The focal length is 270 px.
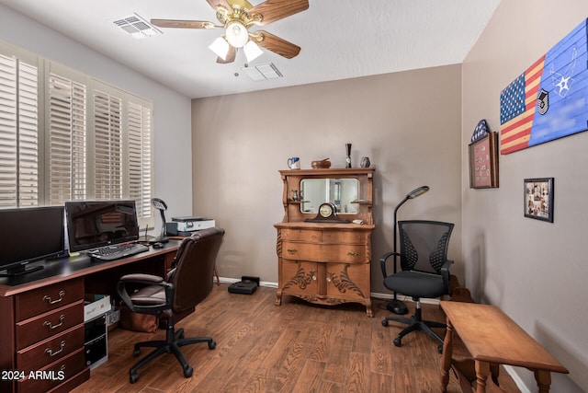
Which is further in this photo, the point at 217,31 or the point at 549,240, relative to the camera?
the point at 217,31

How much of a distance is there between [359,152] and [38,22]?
339 cm

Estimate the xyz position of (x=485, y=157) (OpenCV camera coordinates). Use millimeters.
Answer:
(1644, -331, 2342)

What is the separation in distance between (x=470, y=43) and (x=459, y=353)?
113 inches

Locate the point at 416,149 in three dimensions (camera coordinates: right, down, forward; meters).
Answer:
(1.49, -0.57, 3.32)

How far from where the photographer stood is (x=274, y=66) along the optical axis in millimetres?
3191

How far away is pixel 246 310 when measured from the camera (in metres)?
3.15

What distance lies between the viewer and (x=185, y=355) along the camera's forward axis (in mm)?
2266

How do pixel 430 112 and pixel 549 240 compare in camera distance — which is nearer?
pixel 549 240

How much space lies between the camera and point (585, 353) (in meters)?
1.22

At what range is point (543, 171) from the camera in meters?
1.55

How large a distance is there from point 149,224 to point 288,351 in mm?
2318

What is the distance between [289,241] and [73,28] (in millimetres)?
2904

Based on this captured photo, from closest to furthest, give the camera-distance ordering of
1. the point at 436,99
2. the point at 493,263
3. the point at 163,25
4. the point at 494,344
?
the point at 494,344 < the point at 163,25 < the point at 493,263 < the point at 436,99

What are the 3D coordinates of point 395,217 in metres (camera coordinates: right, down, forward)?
(1.20, 0.25, 3.22)

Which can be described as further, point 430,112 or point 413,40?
point 430,112

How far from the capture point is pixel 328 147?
367cm

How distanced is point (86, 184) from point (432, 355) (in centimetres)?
353

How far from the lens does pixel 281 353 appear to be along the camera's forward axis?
2.28 metres

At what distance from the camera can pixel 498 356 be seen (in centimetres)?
124

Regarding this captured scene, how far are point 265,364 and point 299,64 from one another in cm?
303

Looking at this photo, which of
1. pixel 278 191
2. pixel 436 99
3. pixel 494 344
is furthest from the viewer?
pixel 278 191

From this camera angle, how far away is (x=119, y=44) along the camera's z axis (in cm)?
271
